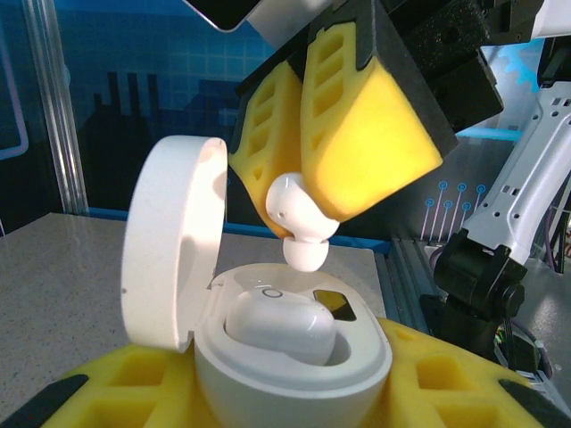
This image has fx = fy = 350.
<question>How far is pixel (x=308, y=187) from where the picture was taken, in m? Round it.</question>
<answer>I'd say 0.08 metres.</answer>
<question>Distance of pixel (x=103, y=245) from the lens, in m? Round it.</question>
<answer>Maybe 0.64 metres.</answer>
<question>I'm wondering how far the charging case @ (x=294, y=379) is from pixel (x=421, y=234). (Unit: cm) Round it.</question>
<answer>Approximately 73 centimetres.</answer>
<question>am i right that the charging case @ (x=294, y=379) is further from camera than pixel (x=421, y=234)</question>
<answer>no</answer>
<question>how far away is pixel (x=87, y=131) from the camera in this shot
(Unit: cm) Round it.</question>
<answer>Around 75 centimetres.</answer>
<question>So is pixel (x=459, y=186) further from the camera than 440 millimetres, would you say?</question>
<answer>yes</answer>
